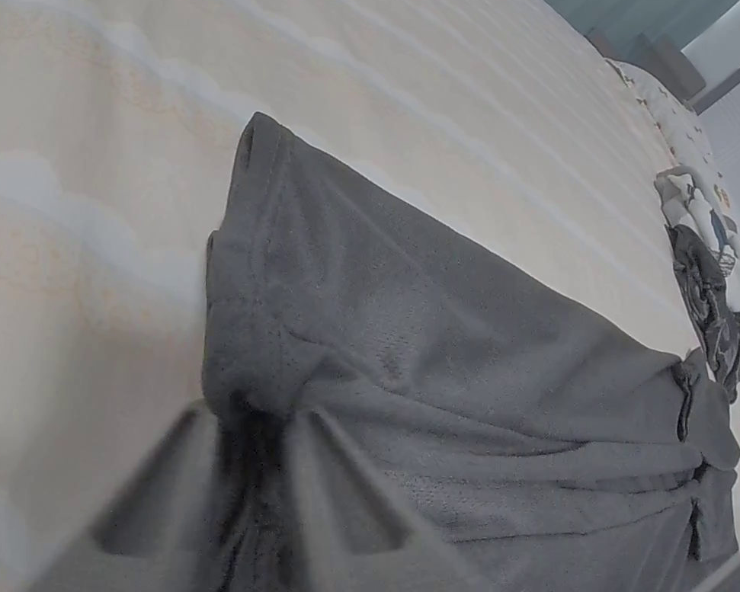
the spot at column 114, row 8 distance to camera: 11.0 centimetres
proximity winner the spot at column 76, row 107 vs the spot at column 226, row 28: The spot at column 76, row 107
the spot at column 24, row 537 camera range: 6.2 centimetres
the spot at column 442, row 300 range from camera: 18.2 centimetres
